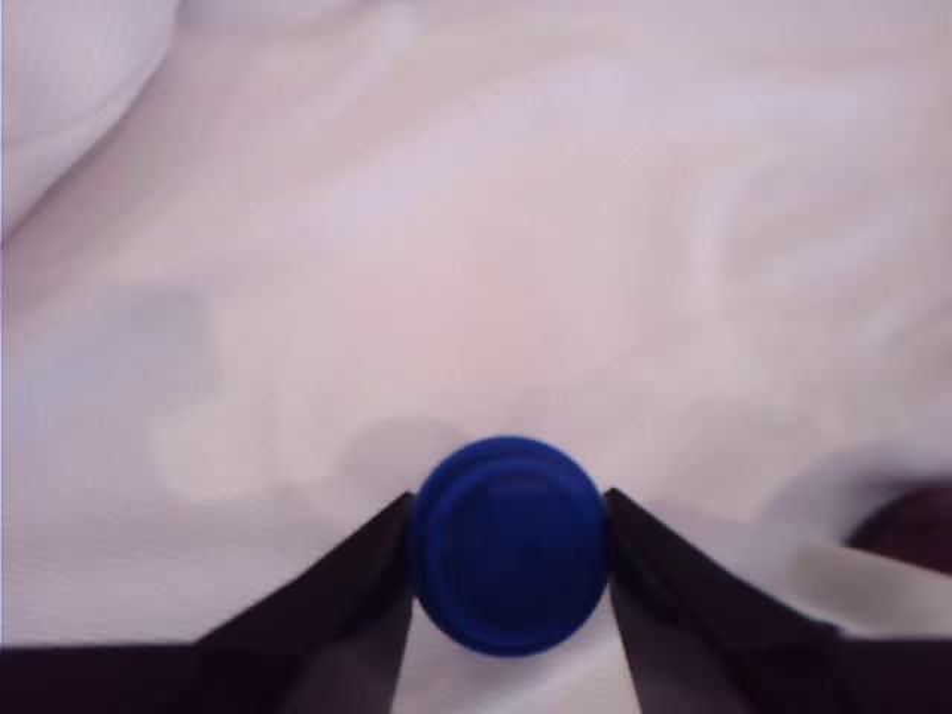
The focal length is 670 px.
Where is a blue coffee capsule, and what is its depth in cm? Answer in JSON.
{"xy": [507, 542], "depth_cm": 10.9}
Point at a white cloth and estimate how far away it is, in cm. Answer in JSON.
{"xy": [491, 253], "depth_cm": 18.9}
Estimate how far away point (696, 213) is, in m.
0.20
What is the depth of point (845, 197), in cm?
20.7
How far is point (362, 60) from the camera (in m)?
0.19
